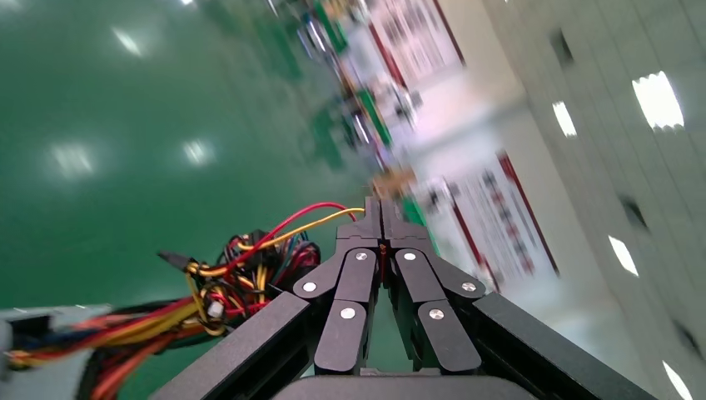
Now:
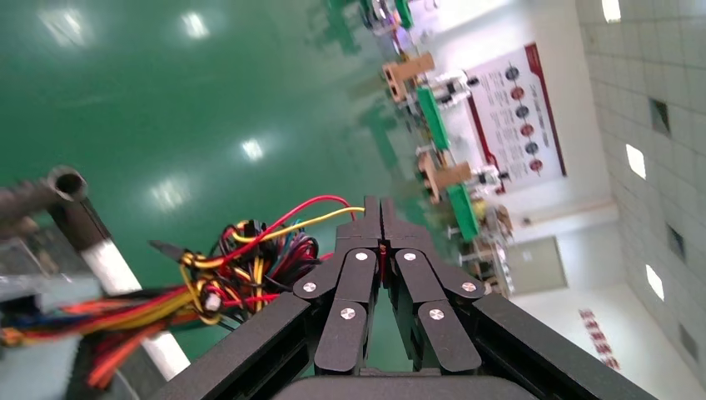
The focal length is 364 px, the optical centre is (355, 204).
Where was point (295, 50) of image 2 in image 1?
[285, 176]
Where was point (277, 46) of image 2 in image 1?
[268, 174]
